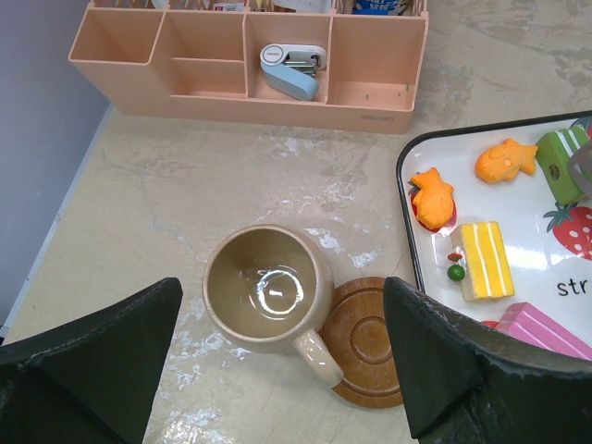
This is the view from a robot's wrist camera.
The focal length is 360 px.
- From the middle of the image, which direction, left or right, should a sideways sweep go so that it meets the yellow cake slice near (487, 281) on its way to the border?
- right
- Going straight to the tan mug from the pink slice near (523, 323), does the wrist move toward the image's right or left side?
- left
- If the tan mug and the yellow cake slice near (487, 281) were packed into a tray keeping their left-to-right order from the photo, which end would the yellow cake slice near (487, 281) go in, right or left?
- right
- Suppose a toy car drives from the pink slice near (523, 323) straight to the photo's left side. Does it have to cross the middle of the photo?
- yes
